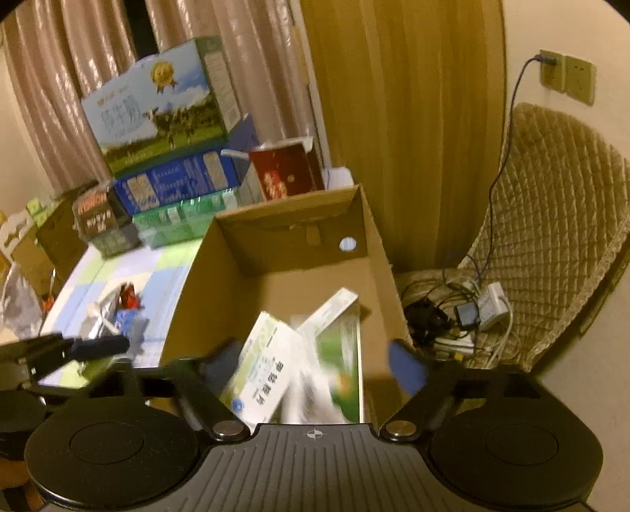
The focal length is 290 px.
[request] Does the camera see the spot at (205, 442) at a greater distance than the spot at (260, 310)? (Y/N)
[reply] N
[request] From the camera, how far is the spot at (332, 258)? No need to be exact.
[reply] 462 millimeters
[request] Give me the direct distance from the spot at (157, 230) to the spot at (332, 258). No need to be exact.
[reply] 398 millimeters
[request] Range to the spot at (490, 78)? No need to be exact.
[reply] 533 millimeters
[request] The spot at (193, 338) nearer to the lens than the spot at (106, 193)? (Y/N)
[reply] Y
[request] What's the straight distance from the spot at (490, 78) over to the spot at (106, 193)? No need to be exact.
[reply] 979 millimeters
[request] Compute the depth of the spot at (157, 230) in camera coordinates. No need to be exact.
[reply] 581 millimeters
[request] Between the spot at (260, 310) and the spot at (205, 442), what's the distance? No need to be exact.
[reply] 381 millimeters
